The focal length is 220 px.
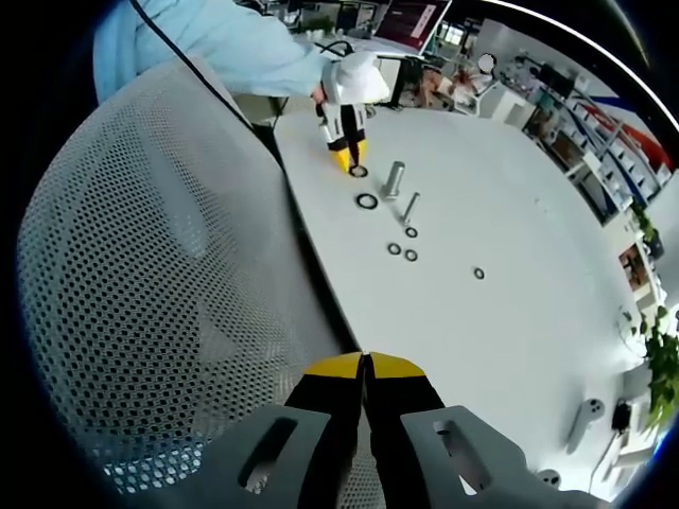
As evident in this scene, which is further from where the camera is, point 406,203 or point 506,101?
point 506,101

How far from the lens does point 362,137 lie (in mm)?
344

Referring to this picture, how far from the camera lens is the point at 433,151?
457mm

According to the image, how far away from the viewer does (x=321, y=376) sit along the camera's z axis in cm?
8.2

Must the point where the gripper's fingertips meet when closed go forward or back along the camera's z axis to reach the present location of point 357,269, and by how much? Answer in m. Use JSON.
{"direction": "forward", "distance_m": 0.157}

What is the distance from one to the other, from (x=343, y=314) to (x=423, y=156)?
37.7cm

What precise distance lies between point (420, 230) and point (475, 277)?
0.113 metres

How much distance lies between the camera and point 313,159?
38.3cm

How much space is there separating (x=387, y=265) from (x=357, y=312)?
7.6cm

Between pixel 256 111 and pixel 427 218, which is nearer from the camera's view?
pixel 427 218

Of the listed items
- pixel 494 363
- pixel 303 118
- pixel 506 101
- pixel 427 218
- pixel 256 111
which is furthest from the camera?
pixel 506 101

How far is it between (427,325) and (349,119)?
0.332 meters

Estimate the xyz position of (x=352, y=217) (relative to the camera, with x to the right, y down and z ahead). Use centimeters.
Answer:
(0.2, -5.5, 32.4)

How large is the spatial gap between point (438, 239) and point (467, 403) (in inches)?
9.57

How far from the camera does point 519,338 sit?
0.259 meters

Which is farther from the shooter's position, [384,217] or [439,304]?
[384,217]

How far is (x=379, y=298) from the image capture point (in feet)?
0.883

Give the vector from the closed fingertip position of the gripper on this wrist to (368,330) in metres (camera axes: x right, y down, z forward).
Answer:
(0.009, 0.031, 0.121)

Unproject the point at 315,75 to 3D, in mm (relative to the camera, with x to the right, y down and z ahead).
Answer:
(-48, -243, 228)

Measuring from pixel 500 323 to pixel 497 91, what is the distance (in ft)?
12.426

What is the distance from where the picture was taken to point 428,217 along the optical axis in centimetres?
34.4

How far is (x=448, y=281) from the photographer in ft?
0.958

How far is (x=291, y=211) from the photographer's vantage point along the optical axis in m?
0.329

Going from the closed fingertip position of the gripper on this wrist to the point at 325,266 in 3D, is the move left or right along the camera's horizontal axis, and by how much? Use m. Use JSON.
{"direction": "left", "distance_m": 0.044}

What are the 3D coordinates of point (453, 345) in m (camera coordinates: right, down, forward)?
(0.130, 0.114, 0.248)

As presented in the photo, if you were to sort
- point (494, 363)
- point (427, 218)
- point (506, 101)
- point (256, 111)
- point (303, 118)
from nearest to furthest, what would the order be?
point (494, 363)
point (427, 218)
point (303, 118)
point (256, 111)
point (506, 101)

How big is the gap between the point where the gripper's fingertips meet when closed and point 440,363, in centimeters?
16.5
